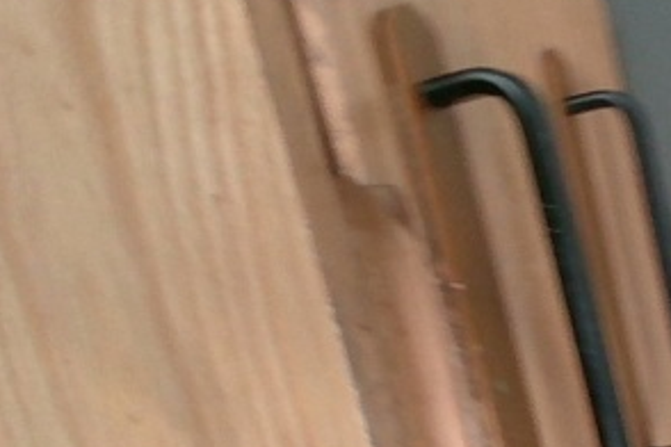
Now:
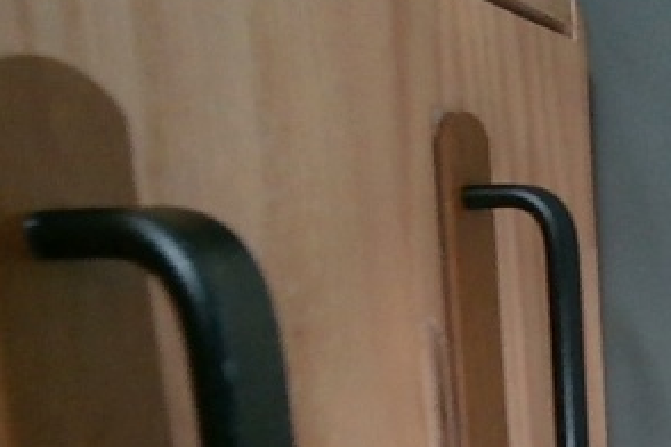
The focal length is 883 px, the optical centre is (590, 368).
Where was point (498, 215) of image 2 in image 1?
[585, 119]
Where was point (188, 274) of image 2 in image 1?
[516, 91]
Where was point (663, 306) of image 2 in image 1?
out of view
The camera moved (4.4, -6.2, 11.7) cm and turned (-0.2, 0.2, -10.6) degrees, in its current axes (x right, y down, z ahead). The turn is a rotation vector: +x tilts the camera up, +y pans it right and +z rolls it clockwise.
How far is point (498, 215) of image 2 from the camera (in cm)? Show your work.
Same point in image 1: (585, 119)
Lens distortion: small
Corrected for the turn = (585, 119) rotated by (0.2, -0.2, 10.6) degrees = (628, 119)
Shift in x = 628 - 498 = 130 px
Pixels from centre = 628 - 590 = 38 px
Depth = (focal length * move right - pixels from centre * move ahead) / shift = (883 * 4.4 - 38 * 11.7) / 130 = (3885.2 - 444.6) / 130 = 3440.6 / 130 = 26.5 cm
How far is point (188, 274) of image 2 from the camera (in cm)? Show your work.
Same point in image 1: (516, 91)
Lens distortion: small
Corrected for the turn = (516, 91) rotated by (0.2, -0.2, 10.6) degrees = (565, 78)
Shift in x = 565 - 188 = 377 px
Pixels from centre = 565 - 590 = -25 px
Depth = (focal length * move right - pixels from centre * move ahead) / shift = (883 * 4.4 - (-25) * 11.7) / 377 = (3885.2 - (-292.5)) / 377 = 4177.7 / 377 = 11.1 cm
